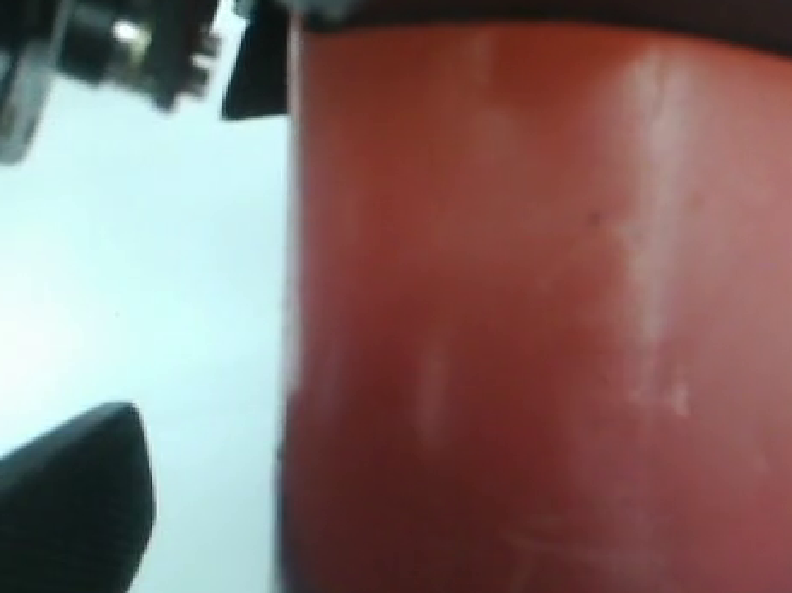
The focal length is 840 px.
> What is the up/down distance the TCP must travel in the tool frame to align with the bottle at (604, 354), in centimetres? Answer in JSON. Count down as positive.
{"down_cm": -4.2}
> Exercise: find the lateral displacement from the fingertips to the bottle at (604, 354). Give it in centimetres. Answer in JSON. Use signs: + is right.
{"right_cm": 0.9}
